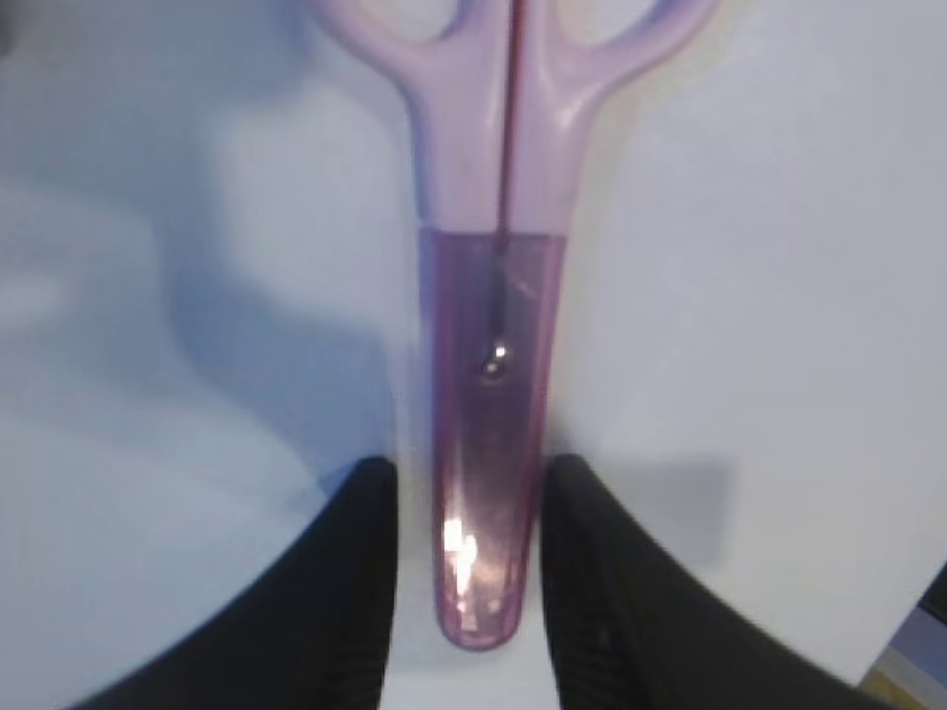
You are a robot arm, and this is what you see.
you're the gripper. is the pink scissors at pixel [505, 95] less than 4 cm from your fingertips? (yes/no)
no
